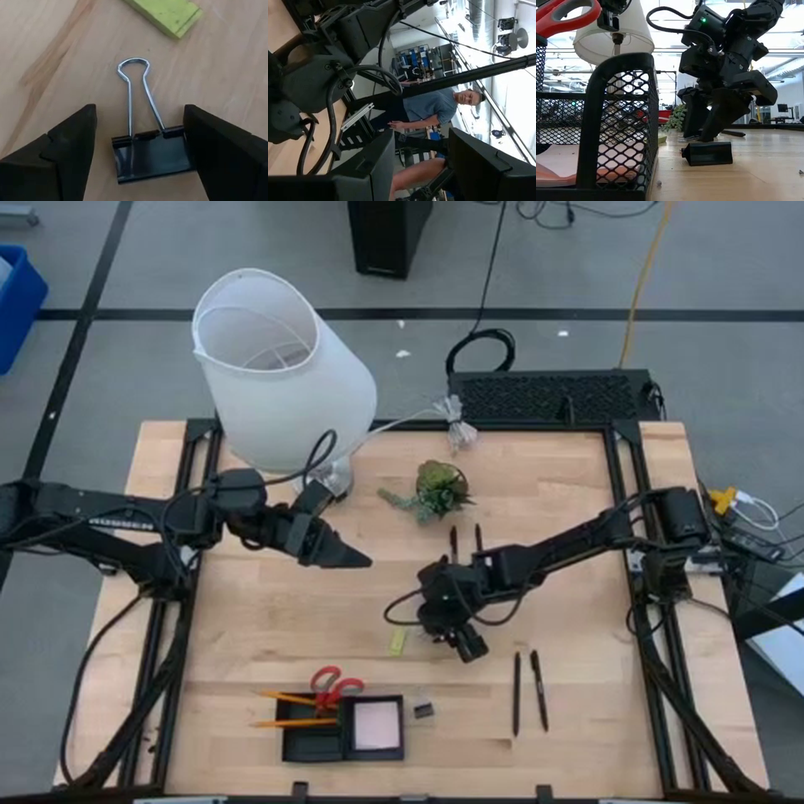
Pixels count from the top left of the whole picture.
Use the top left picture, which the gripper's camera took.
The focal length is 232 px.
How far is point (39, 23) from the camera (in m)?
0.117
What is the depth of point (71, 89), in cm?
11.3
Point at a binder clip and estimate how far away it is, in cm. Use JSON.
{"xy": [148, 149], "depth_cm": 10.2}
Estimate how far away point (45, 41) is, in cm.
11.6
